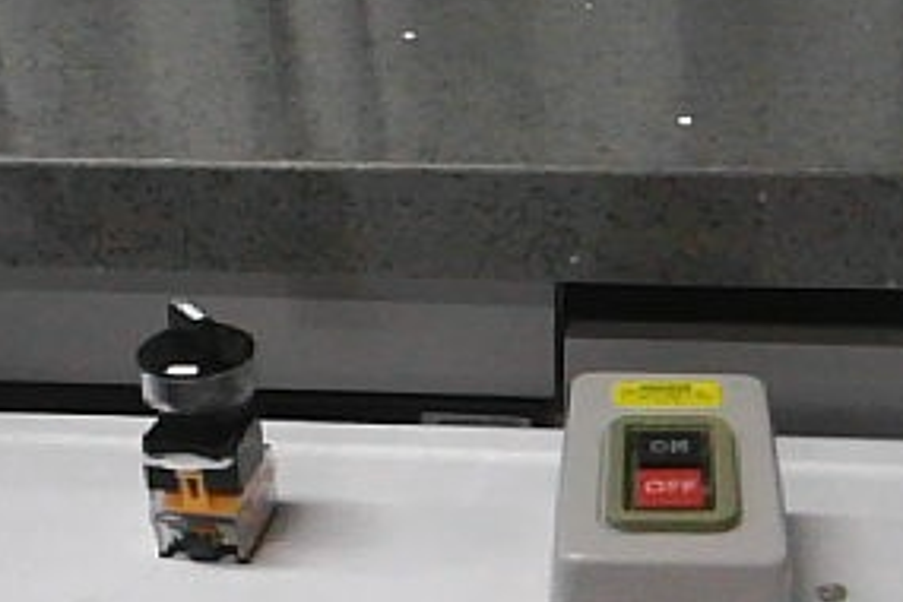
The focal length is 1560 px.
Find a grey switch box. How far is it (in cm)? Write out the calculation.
Position in the image: (673, 590)
Edges: (556, 546), (787, 546)
Size in pixels = 787 - 556 = 231 px
Physical size ~ 5.5 cm
Distance from the camera = focal length * physical size / size in pixels = 1560 * 5.5 / 231 = 37.1 cm
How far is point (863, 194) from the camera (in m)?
0.475
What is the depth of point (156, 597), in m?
0.457
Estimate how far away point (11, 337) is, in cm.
55.7
